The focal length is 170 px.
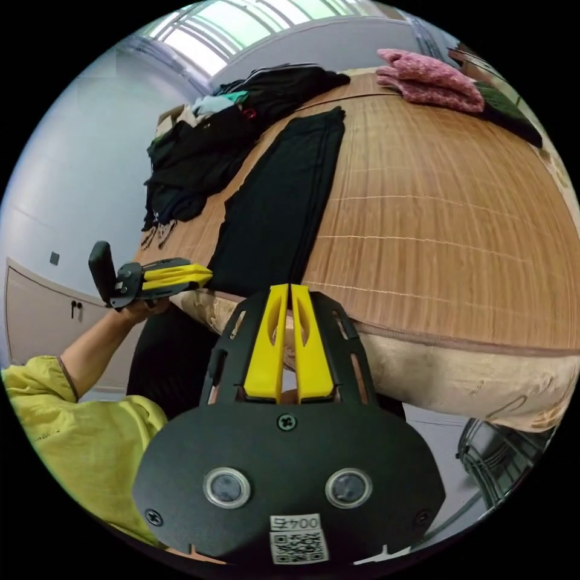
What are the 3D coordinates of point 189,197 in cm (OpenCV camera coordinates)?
(-39.0, -37.5, 51.3)

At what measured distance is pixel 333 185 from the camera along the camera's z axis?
26.4 centimetres

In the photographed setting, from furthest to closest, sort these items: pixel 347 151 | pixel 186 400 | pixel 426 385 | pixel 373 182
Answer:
pixel 186 400, pixel 347 151, pixel 373 182, pixel 426 385

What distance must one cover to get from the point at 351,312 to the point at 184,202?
0.71 meters

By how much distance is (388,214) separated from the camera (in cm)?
20.0

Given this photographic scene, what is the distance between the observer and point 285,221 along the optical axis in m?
0.25

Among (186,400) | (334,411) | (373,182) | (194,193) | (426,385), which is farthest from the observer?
(194,193)

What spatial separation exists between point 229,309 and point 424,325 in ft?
0.97

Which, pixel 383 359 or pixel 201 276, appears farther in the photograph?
pixel 201 276

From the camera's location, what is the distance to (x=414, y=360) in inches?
5.73

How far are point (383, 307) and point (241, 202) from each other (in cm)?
33.3

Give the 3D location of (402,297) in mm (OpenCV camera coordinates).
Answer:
(126, 2, 168)

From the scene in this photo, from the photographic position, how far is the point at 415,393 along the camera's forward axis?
5.63 inches

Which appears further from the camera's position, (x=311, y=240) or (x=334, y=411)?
(x=311, y=240)

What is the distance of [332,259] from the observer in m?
0.23

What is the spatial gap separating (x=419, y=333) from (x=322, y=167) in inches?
12.92

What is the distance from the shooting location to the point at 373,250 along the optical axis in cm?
20.0

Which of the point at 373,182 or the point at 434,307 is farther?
the point at 373,182

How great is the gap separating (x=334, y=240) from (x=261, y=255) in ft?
0.37

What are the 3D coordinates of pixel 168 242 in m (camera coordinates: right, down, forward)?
(-0.550, -0.236, 0.616)

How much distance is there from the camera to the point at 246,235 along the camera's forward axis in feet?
0.94

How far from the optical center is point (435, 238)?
0.16 metres

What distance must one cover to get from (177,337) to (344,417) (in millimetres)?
543
